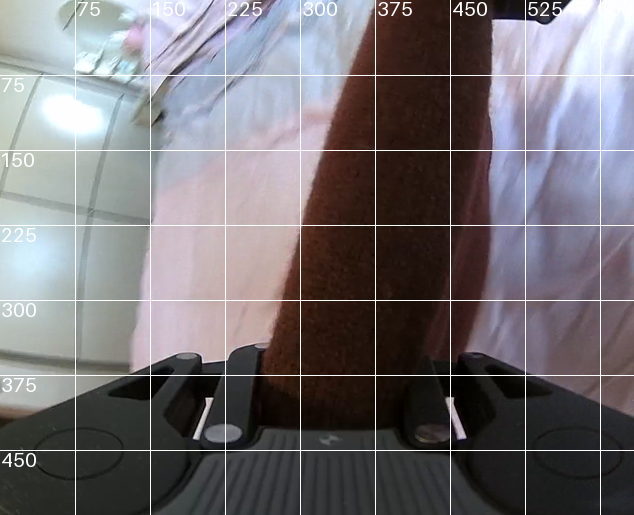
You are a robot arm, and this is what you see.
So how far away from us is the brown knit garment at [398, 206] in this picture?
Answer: 8.1 centimetres.
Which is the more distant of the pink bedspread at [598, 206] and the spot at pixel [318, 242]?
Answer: The pink bedspread at [598, 206].
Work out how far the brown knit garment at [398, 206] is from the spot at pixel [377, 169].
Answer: 1.0 centimetres.
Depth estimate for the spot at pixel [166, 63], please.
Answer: 103.9 centimetres.
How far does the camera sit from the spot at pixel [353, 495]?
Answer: 4.8 centimetres.
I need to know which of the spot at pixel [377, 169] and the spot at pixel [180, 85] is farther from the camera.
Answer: The spot at pixel [180, 85].
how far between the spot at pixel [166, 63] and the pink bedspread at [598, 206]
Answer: 128.5 centimetres.
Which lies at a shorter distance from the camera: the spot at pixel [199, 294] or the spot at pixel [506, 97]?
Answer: The spot at pixel [506, 97].
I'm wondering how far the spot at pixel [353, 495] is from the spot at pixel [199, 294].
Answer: 85.3 centimetres.
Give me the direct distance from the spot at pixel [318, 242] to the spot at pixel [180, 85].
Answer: 133.2 centimetres.
